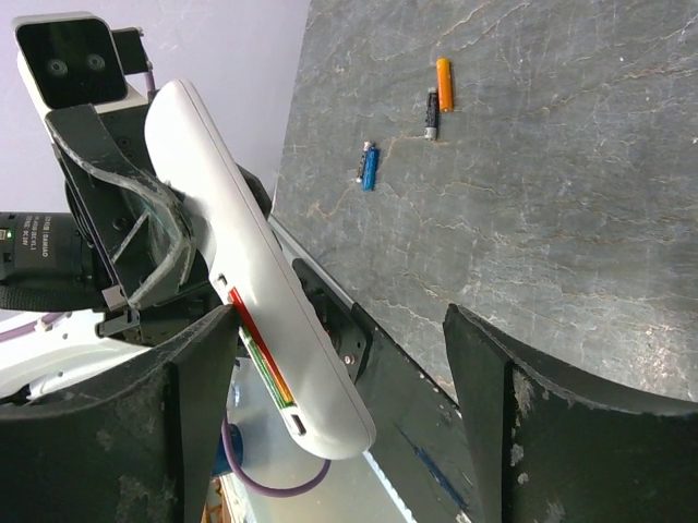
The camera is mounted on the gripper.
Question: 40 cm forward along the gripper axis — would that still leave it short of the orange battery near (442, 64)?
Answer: no

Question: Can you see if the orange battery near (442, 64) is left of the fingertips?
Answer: no

